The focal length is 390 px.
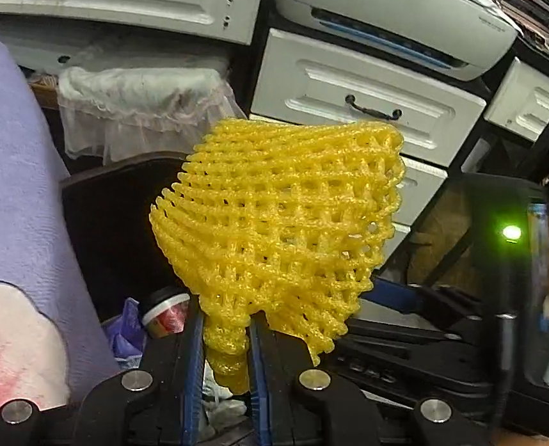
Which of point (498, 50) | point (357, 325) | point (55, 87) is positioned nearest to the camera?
point (357, 325)

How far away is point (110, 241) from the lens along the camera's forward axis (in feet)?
1.492

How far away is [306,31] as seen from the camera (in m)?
0.600

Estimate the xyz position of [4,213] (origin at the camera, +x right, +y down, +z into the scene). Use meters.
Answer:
(-0.113, -0.003, 0.137)

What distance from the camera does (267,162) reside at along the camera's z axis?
4.91 inches

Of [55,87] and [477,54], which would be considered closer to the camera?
[477,54]

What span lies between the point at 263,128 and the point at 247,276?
0.197 feet

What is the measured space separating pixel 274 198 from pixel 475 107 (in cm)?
69.9

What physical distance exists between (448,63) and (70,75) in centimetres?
71.2

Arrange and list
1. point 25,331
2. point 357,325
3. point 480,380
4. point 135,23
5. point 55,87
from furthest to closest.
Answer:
point 55,87
point 135,23
point 357,325
point 480,380
point 25,331

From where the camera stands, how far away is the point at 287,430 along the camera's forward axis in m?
0.069

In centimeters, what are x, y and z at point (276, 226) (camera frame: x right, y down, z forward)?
(0.1, 0.1, 11.2)

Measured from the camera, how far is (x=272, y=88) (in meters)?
0.679

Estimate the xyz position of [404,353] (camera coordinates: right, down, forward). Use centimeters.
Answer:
(5.8, 5.6, 15.8)

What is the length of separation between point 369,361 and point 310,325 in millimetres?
56

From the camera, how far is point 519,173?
66.1 cm

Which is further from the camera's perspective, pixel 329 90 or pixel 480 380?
pixel 329 90

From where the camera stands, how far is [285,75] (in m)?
0.655

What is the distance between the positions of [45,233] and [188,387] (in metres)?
0.100

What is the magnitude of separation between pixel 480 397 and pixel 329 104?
628 millimetres

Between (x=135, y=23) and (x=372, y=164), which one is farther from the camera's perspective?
(x=135, y=23)

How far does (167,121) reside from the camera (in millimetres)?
690

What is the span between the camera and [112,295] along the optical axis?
1.745 ft
